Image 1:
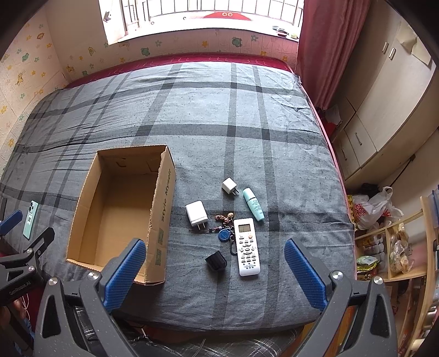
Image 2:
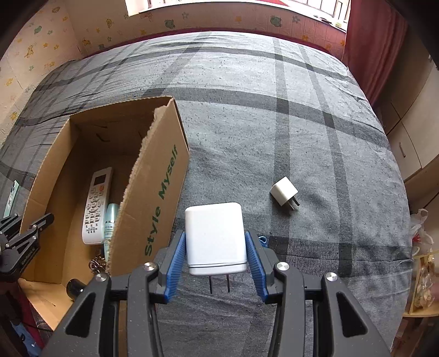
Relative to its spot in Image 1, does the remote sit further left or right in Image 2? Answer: left
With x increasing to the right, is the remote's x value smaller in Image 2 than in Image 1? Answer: yes
